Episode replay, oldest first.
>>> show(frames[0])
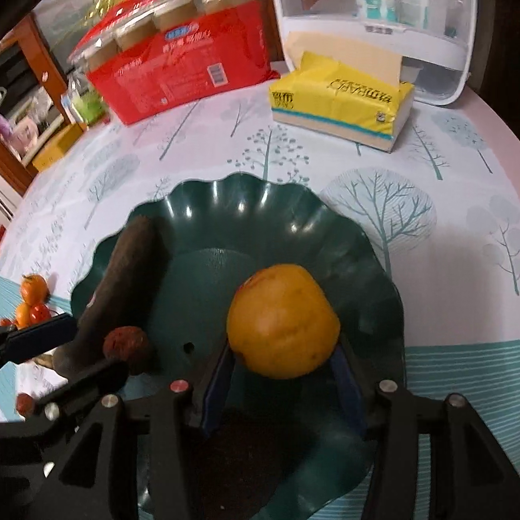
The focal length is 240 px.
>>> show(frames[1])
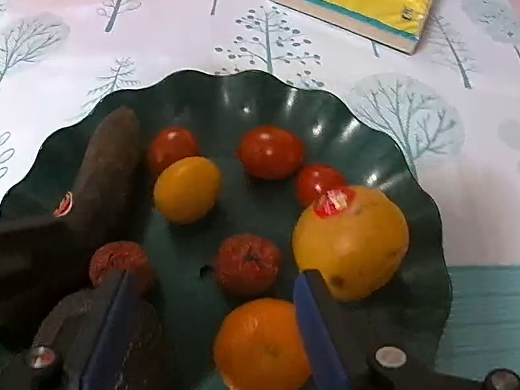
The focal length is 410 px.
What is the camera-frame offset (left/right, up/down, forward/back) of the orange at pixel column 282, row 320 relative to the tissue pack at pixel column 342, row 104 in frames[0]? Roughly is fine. left 5 cm; down 17 cm; back 8 cm
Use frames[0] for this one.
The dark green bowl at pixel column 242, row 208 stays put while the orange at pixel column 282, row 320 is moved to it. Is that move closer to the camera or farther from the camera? farther
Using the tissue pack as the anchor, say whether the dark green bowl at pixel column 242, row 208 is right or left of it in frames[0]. left
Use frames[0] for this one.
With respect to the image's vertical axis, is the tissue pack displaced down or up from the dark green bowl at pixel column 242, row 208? up
